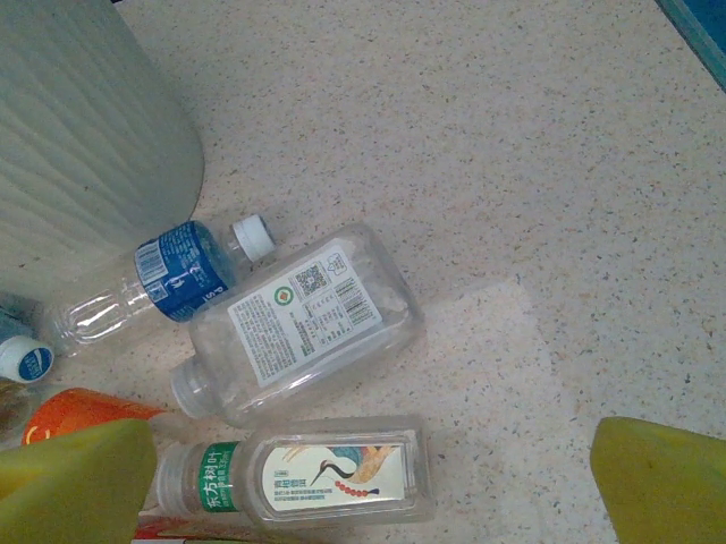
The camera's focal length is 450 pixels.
**Question:** Suppose the blue-labelled bottle at (185, 266) slid a tiny bit left within the picture. Would its on-screen distance from the white-labelled bottle at (334, 306) grow?
**Answer:** yes

**Question:** Suppose the blue-labelled bottle at (185, 266) gets towed away from the white-labelled bottle at (334, 306). Which side of the blue-labelled bottle at (185, 266) is at the back, left or right?
**Answer:** right

